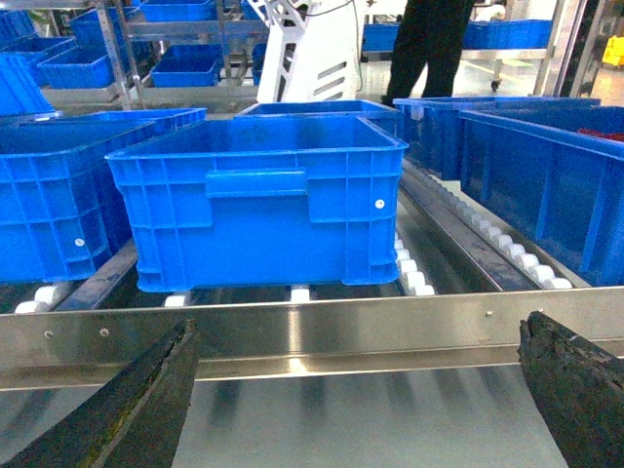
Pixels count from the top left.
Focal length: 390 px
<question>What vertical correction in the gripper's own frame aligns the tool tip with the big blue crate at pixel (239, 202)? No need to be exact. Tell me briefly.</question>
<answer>Go 11 centimeters down.</answer>
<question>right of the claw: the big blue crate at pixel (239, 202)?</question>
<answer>no</answer>
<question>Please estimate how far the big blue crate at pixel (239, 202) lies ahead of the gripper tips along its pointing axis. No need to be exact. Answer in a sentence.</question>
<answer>Depth-wise, along the approach, the big blue crate at pixel (239, 202) lies in front of the fingers by 31 centimeters.</answer>
